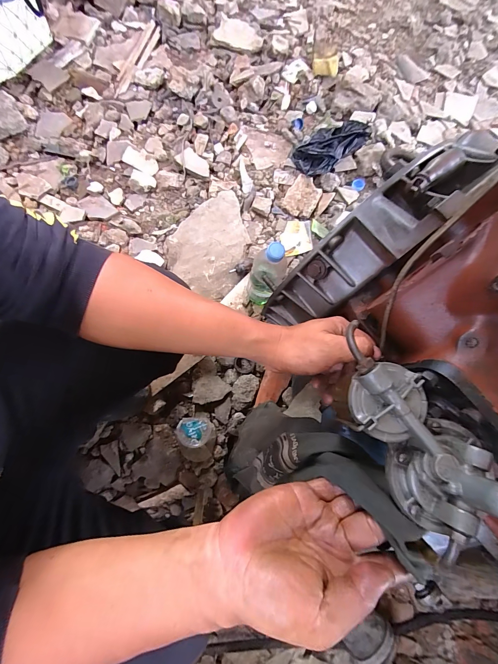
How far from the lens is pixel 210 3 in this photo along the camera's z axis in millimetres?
975

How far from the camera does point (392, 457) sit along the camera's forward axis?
0.710ft

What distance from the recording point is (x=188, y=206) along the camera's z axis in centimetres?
80.3

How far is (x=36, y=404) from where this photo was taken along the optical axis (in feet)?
1.049

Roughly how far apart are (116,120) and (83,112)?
0.311 feet

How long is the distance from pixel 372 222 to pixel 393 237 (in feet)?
0.087

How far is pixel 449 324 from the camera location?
0.244m

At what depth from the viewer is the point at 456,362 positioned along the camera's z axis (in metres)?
0.229

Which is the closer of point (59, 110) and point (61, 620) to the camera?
point (61, 620)

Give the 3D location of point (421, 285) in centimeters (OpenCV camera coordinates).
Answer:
(14.5, -3.9, 24.6)

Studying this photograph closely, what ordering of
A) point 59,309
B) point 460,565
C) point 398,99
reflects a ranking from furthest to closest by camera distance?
point 398,99 → point 460,565 → point 59,309

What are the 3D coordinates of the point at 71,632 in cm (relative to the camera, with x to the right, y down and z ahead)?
(-11.3, 19.1, 18.7)

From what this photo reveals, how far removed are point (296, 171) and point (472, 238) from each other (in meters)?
0.724

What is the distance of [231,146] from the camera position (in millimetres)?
867

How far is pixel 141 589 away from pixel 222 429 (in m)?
0.459

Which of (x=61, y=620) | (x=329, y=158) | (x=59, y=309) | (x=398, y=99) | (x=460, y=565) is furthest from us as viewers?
(x=398, y=99)

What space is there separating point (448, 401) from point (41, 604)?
0.336 meters

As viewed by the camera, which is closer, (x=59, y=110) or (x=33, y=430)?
(x=33, y=430)

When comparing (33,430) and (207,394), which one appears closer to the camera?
(33,430)

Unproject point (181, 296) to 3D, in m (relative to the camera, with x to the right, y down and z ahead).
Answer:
(-0.067, -0.036, 0.290)

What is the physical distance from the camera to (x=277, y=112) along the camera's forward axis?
89.0 centimetres

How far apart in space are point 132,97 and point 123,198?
0.350m

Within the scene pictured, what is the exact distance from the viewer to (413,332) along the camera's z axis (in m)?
0.263
